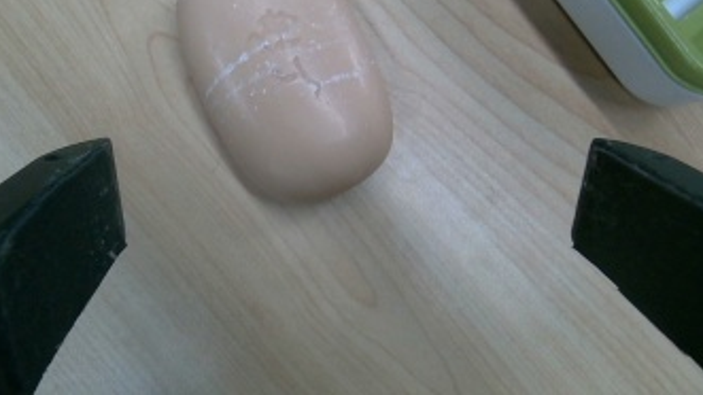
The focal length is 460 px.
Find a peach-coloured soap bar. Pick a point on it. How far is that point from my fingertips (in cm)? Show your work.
Where the fingertips would meet: pixel (358, 166), depth ≈ 11.2 cm
Peach-coloured soap bar: pixel (287, 79), depth ≈ 14.4 cm
Forward = object depth - fingertip depth = 14.4 - 11.2 = 3.2 cm
Right of the fingertips ≈ -1.9 cm
Down from the fingertips ≈ -2.5 cm
Total distance = sqrt(forward^2 + right^2 + down^2) = sqrt(3.2^2 + (-1.9)^2 + (-2.5)^2) = 4.5 cm
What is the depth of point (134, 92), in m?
0.165
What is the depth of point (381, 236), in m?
0.165
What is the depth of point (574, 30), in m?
0.182
